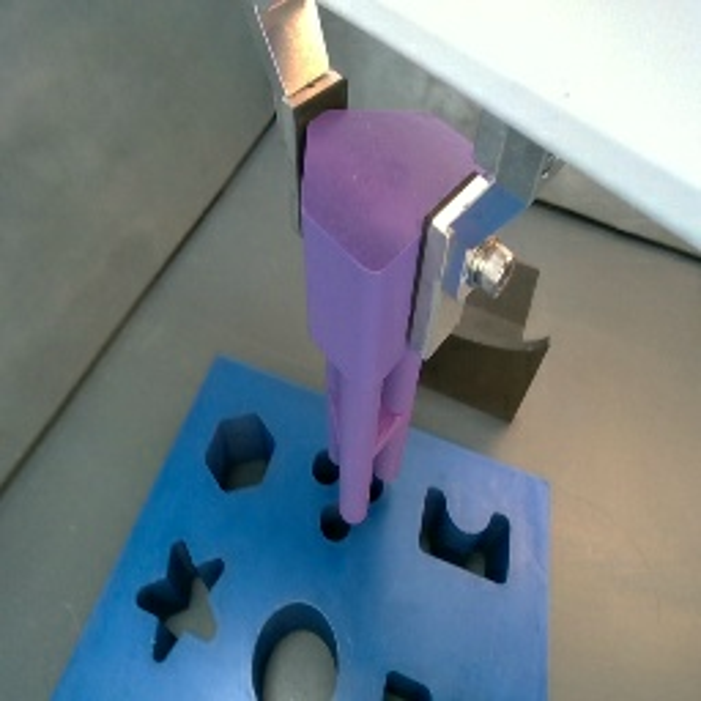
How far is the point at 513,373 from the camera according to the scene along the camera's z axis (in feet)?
1.007

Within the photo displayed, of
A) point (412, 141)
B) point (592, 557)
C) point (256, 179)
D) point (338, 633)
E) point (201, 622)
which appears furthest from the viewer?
point (256, 179)

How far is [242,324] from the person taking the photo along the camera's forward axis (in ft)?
1.238

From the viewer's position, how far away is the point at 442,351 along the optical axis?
322 millimetres

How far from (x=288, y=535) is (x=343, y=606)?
0.138ft

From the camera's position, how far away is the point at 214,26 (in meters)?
0.473

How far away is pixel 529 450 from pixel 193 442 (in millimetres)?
246

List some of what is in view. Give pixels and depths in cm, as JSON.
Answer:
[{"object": "purple peg", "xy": [371, 261], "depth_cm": 13.4}]

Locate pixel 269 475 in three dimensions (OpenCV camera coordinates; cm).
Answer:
(-4.4, 5.5, 25.8)

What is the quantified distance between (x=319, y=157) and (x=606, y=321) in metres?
0.354

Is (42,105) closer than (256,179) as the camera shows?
Yes

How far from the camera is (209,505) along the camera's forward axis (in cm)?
24.8

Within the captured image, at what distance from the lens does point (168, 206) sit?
407 mm

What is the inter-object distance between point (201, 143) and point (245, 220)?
7.5 centimetres

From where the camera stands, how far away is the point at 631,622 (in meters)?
0.272

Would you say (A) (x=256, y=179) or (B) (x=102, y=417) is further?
(A) (x=256, y=179)

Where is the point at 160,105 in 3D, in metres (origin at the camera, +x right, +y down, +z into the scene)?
(-0.176, -0.181, 0.412)

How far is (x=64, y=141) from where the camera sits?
1.140 ft
